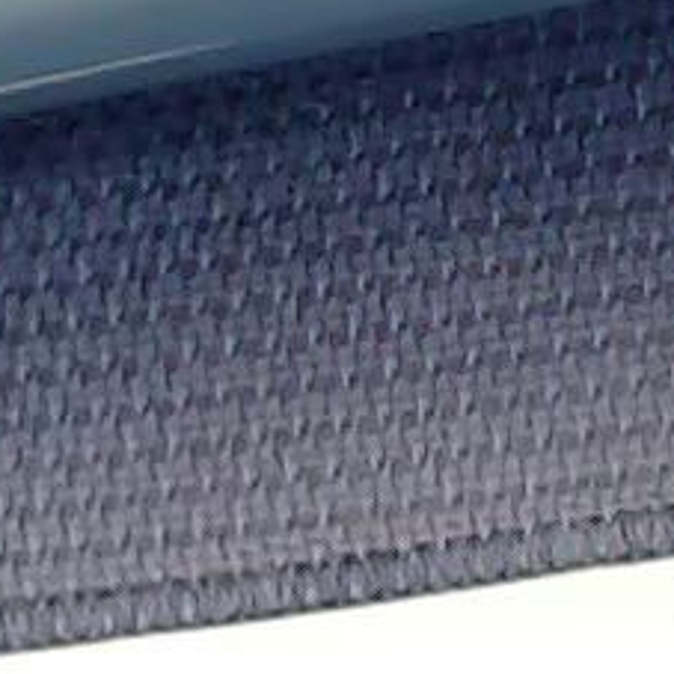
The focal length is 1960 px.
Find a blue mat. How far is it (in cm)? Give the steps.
Location: (295, 319)
Edge pixels: (227, 76), (299, 606)
Size in pixels = √((299 - 227)² + (606 - 76)²) = 535 px
Real size ≈ 8.3 cm
Distance = focal length × real size / size in pixels = 1960 × 8.3 / 535 = 30.4 cm
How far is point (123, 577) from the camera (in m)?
0.308
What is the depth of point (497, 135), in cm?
29.9
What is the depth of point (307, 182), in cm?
30.0
